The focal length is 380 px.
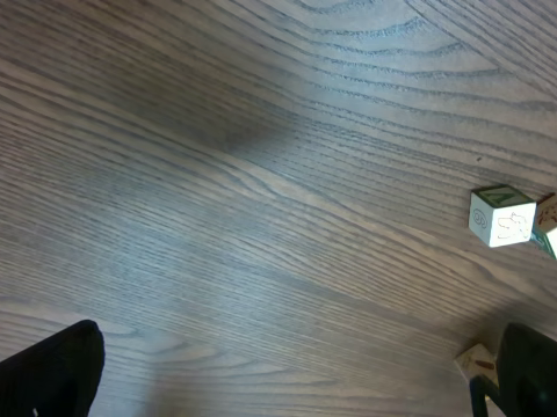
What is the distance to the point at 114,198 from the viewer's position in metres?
0.248

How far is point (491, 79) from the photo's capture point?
0.757 ft

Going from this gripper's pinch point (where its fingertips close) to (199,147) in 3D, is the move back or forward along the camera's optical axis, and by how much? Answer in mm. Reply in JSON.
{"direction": "forward", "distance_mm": 142}

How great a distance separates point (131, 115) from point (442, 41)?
189 mm

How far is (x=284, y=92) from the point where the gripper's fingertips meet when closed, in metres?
0.167

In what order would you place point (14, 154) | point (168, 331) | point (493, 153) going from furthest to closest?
point (168, 331)
point (493, 153)
point (14, 154)

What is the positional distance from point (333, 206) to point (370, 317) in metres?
0.112

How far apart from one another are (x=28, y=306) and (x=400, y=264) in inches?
10.96

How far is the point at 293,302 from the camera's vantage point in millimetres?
298

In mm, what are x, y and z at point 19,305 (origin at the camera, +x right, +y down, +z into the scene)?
(-187, 70, 279)

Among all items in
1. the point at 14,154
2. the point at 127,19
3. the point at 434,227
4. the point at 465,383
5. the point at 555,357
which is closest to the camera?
the point at 555,357

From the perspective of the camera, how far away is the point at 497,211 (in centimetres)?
23.9

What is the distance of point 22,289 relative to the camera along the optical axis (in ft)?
0.895

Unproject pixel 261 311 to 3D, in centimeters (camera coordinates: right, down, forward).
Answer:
(-1.3, 8.1, 29.9)

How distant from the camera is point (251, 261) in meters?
0.277

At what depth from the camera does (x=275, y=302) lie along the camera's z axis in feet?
0.973

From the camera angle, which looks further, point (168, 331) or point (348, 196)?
point (168, 331)

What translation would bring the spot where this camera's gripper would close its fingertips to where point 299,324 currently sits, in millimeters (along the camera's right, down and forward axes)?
(15, 62, 213)

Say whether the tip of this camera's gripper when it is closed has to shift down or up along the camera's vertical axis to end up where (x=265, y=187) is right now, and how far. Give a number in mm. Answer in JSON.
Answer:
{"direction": "up", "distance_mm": 48}

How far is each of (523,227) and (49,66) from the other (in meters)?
0.307

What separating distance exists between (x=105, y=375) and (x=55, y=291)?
9.1 centimetres

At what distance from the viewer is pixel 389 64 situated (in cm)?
22.3

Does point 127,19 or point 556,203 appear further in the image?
point 556,203

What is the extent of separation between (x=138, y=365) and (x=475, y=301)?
0.944 feet

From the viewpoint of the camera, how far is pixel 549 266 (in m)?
0.303

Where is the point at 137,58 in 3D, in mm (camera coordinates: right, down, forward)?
(-78, -83, 212)
